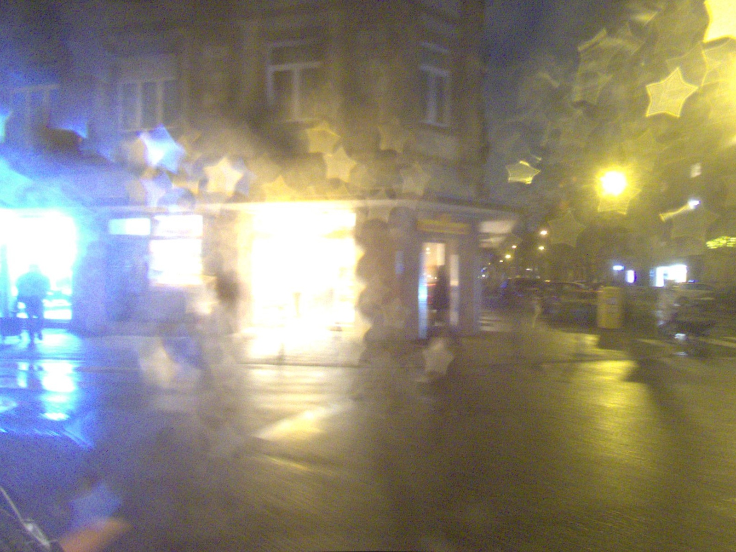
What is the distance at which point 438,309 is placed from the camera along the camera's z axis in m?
9.97

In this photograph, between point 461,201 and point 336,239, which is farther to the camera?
point 336,239

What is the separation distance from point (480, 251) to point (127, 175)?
939 cm

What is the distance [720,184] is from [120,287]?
44.6m

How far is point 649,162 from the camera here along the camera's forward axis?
1478 centimetres

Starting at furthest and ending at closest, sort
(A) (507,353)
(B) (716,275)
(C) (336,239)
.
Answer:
(B) (716,275) > (C) (336,239) > (A) (507,353)

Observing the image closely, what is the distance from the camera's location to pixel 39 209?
442 inches

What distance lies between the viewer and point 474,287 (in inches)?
456

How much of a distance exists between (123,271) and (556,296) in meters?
15.9

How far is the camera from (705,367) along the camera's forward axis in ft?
26.4

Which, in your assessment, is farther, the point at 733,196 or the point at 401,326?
the point at 733,196

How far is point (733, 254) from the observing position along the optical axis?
35121 mm

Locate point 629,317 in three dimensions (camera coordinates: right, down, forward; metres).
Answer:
(8.15, 1.24, 14.19)

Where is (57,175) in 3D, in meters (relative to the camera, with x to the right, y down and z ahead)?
(-8.31, -2.60, 12.41)

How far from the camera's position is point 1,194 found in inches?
512

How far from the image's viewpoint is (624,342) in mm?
11608

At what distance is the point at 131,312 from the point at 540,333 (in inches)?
430

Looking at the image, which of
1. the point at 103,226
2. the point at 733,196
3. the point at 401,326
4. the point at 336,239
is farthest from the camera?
the point at 733,196

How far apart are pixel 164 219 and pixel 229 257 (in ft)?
8.76

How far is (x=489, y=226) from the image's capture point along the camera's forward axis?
529 inches

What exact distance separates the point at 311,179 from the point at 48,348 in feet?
22.1

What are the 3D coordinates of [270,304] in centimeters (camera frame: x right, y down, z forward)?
(-247, 71, 1173)

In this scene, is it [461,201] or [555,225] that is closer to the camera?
[461,201]
